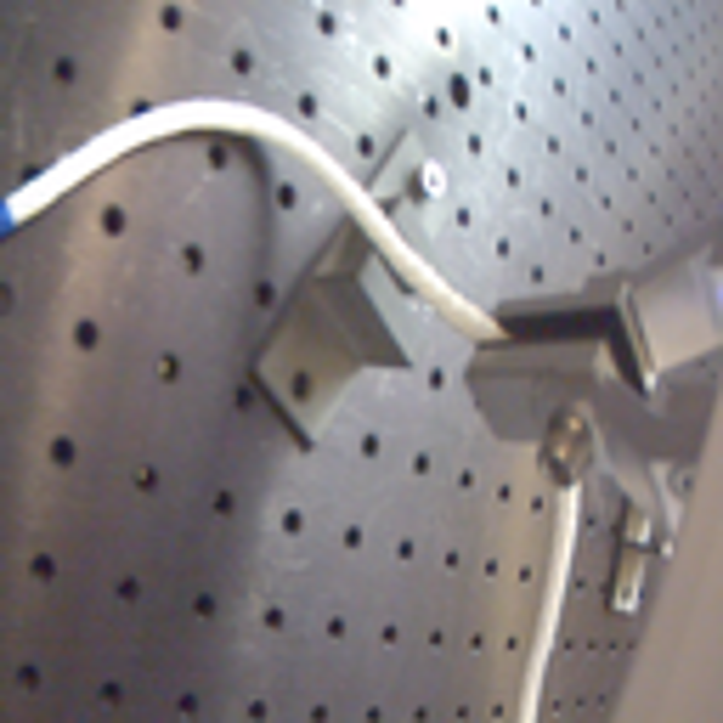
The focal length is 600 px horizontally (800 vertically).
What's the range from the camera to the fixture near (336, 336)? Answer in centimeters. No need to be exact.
19 centimeters
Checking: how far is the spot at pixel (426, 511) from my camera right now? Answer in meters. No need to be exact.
0.22 meters
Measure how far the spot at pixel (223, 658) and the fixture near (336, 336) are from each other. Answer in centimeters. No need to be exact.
9 centimeters
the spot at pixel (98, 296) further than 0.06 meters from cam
Yes
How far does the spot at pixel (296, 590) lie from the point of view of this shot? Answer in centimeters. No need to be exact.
19 centimeters
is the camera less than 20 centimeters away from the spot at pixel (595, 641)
No
